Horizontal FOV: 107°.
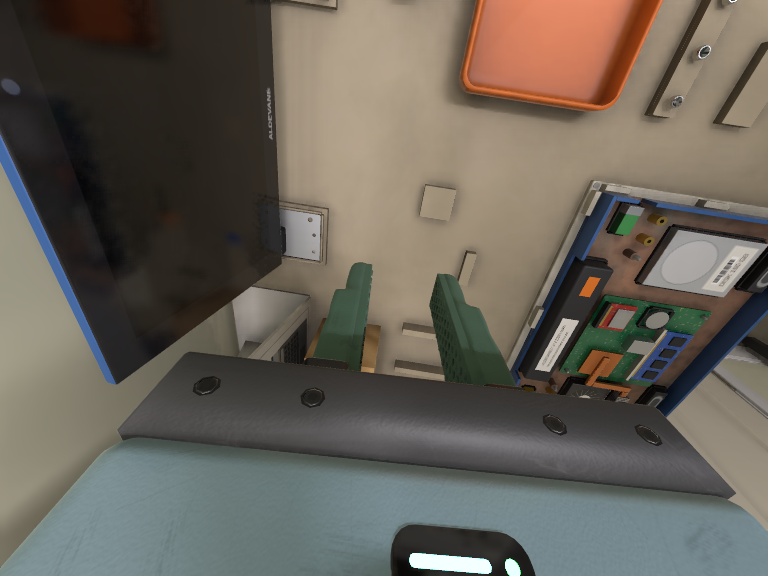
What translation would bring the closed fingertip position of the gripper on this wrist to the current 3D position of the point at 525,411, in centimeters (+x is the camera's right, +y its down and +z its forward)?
(2.1, 2.8, -9.0)

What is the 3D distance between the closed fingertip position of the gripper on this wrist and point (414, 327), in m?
0.187

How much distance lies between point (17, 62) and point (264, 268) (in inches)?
7.00

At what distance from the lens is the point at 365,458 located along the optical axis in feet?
0.162

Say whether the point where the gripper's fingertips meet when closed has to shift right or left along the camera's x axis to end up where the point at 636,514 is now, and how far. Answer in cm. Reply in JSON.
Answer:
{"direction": "right", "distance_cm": 3.1}

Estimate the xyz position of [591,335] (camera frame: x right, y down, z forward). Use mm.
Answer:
(222, 51, 308)

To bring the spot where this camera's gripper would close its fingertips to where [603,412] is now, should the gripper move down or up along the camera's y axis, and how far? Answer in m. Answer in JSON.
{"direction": "down", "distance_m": 0.030}

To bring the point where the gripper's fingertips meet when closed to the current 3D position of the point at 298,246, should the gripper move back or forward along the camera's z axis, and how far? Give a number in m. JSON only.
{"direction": "forward", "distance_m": 0.141}

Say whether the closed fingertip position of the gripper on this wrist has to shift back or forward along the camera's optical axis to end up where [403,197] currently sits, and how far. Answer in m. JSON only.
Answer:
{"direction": "forward", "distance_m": 0.117}

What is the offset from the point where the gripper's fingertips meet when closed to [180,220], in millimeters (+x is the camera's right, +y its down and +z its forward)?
(-126, -37, 12)

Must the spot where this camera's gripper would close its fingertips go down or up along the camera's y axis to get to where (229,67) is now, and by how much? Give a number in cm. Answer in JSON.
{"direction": "up", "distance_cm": 13.1}

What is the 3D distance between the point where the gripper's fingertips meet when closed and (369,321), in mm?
196

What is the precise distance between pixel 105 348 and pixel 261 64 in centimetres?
20.0

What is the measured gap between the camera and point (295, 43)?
0.723 ft

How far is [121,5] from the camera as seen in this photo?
0.116m

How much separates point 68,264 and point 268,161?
0.151m

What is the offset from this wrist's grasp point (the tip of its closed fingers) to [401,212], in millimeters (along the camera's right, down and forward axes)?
(7, -71, 124)

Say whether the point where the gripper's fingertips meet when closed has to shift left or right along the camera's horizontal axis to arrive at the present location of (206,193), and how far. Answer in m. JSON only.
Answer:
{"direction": "left", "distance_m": 0.119}

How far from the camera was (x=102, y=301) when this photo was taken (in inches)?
5.27

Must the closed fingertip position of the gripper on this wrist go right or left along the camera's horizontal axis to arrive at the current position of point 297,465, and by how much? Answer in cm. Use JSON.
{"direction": "left", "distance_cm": 2.3}
